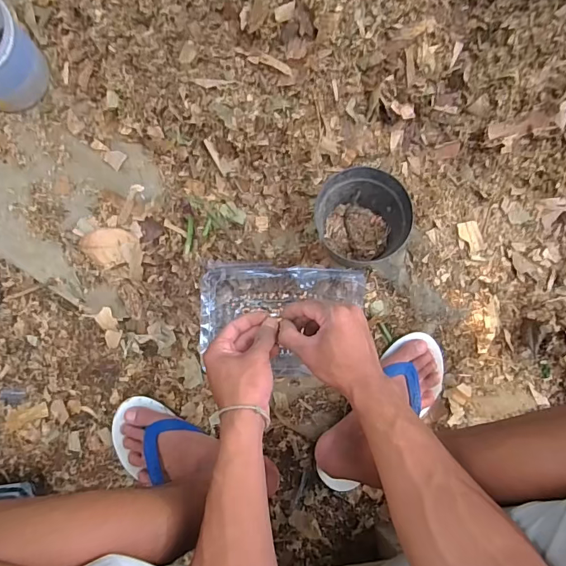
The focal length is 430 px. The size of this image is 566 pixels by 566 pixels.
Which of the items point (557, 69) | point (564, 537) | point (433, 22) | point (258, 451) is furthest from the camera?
point (433, 22)

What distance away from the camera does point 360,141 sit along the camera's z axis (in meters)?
0.658

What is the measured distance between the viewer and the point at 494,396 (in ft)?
2.022

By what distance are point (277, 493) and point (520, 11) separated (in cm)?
75.8

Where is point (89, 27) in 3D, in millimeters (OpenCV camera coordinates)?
(-289, -377, 715)

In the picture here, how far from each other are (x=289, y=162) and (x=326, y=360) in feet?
1.120

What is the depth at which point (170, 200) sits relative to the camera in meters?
0.679

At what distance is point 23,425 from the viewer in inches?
25.61

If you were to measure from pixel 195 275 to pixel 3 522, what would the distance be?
1.266 ft

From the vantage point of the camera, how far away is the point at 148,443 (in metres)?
0.590

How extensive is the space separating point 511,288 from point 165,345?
21.09 inches

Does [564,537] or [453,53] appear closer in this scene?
[564,537]

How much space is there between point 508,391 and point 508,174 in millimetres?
321

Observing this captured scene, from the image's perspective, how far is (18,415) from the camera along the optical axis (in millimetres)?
652

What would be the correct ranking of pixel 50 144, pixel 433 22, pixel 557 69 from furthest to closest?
1. pixel 50 144
2. pixel 433 22
3. pixel 557 69

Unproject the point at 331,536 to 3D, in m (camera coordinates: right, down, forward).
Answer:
(0.074, 0.386, 0.606)

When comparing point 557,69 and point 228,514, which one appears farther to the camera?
point 557,69

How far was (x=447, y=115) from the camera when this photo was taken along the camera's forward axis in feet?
2.179

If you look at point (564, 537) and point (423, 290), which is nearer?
point (564, 537)

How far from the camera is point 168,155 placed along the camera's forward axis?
2.256 feet

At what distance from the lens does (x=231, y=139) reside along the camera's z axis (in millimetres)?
653

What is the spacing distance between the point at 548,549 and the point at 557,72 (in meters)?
0.575

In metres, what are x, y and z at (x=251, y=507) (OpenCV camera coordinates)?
(-0.028, 0.202, 0.363)
